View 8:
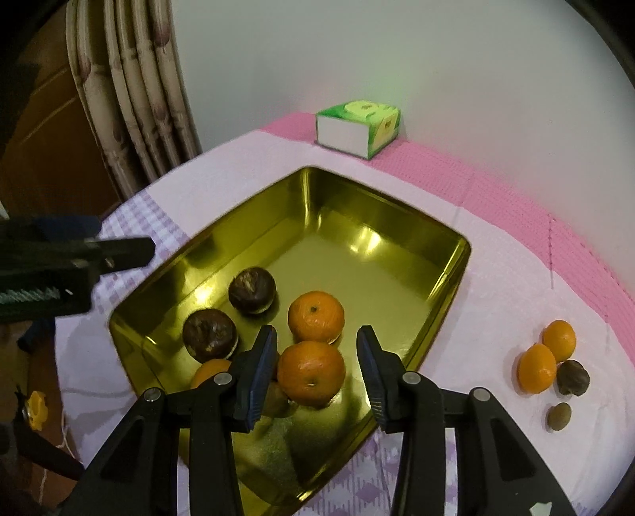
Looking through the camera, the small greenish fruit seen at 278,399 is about 14.1 centimetres away.
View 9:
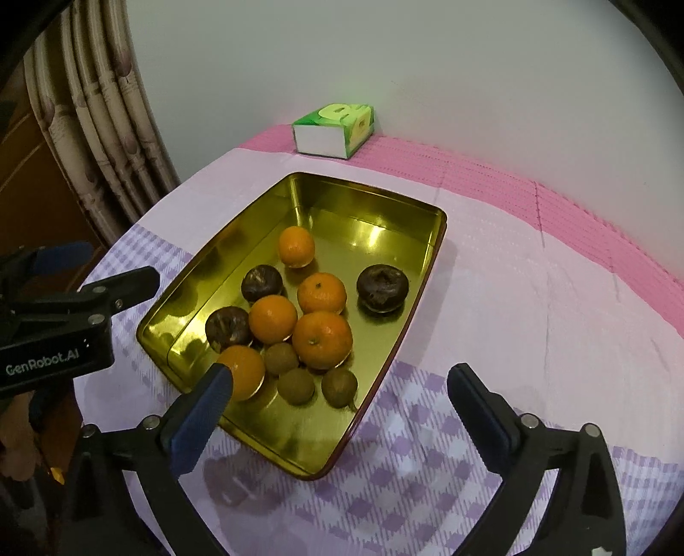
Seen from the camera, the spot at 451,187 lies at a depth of 32.4 centimetres.
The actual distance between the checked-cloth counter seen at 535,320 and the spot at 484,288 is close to 6.2 centimetres.
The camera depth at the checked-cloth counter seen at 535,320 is 19.9 centimetres.
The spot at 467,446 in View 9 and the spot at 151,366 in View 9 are 27.3 centimetres apart.
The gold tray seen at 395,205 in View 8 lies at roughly 19.6 centimetres from the camera.
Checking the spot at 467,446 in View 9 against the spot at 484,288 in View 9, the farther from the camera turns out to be the spot at 484,288 in View 9.
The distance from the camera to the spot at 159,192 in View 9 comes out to 88.5 centimetres.
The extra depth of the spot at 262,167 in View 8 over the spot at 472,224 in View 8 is 7.9 centimetres.
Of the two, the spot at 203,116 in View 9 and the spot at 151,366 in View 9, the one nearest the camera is the spot at 151,366 in View 9.
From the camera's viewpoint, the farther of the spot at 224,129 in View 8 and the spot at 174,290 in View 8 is the spot at 224,129 in View 8.
